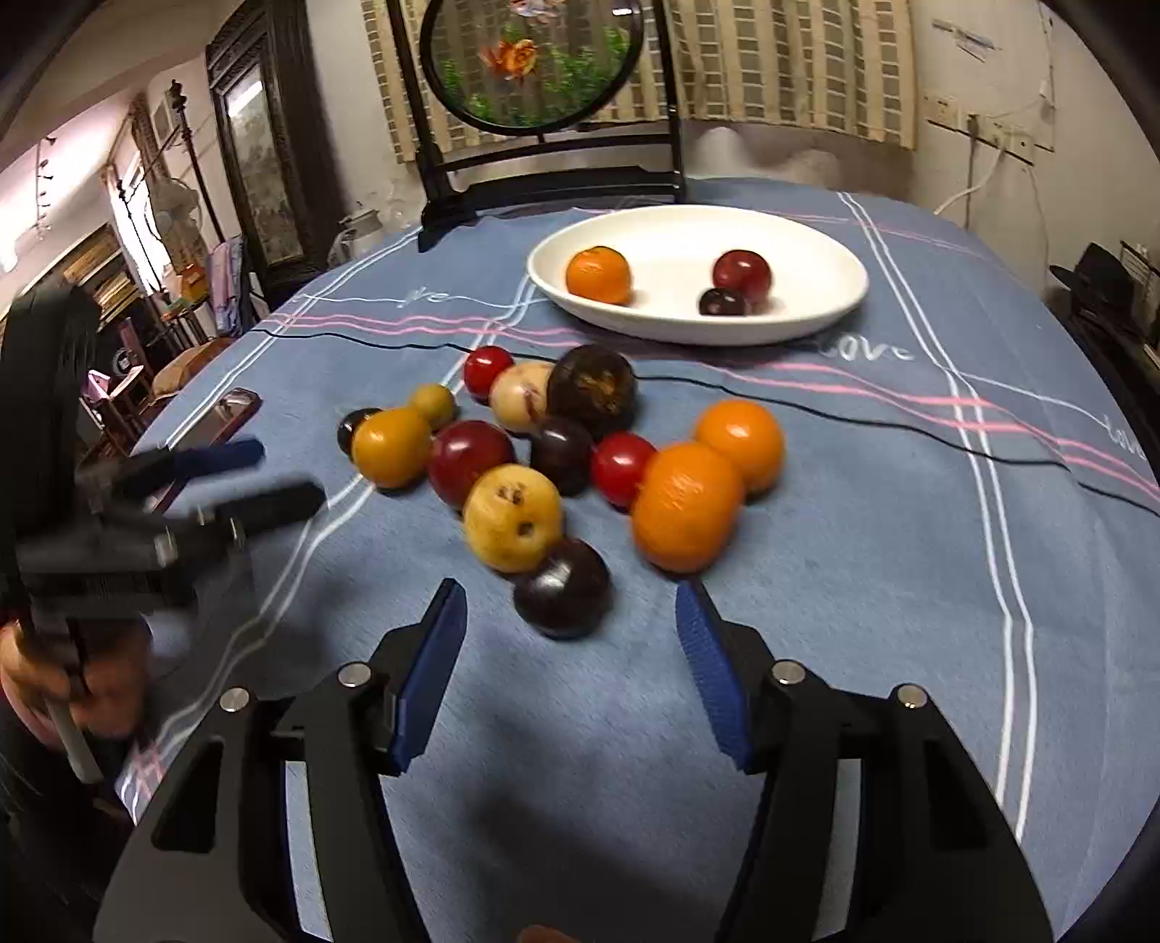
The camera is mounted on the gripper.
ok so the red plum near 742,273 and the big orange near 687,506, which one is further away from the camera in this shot The red plum.
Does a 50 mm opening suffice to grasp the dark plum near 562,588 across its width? Yes.
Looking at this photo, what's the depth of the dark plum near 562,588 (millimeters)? About 136 mm.
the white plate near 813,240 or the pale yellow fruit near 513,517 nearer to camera The pale yellow fruit.
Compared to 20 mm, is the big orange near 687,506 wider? Yes.
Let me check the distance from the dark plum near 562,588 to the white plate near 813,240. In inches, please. About 14.0 in.
